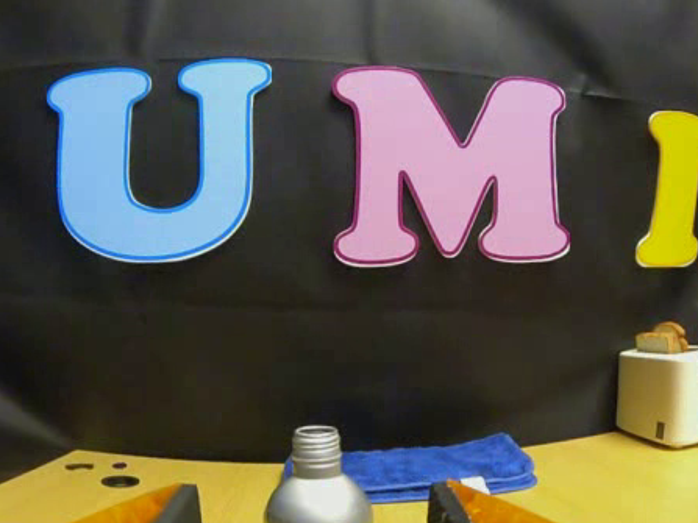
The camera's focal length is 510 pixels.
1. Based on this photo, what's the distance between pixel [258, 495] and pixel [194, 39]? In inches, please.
That's roughly 27.0in.
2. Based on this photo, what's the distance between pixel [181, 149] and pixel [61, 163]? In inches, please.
That's roughly 6.9in.
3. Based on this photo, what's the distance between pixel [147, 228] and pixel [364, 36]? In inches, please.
That's roughly 16.9in.
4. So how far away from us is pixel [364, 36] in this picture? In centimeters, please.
That's 65.2cm.
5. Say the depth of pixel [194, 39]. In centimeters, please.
Approximately 62.0cm.
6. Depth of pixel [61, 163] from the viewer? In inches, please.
I'd say 23.1in.
